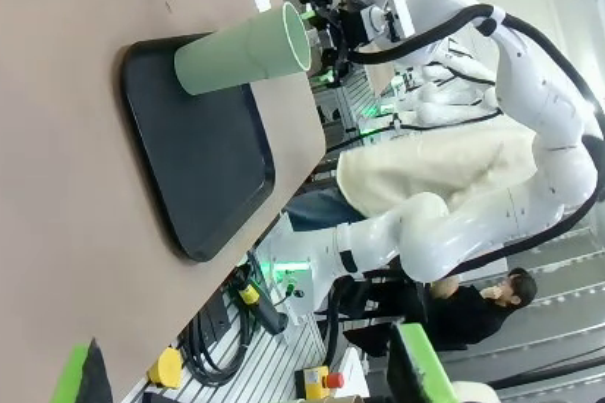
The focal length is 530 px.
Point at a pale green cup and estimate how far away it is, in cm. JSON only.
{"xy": [267, 46], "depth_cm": 59.7}
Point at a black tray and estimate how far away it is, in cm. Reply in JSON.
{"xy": [205, 151], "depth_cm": 68.7}
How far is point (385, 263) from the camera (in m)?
1.093
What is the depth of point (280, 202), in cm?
89.2
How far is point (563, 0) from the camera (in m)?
4.229
